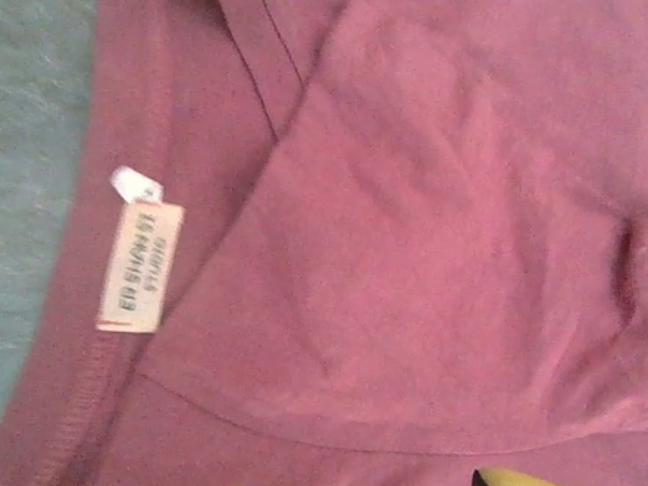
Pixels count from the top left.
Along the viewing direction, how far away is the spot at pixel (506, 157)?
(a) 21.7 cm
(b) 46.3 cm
(a) 21.7 cm

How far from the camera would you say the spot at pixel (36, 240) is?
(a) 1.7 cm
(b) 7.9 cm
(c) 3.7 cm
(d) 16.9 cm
(d) 16.9 cm

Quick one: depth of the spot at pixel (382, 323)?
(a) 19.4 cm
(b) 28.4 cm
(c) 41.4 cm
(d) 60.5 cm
(a) 19.4 cm

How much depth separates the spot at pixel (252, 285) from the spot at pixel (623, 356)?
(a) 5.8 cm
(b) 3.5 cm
(b) 3.5 cm

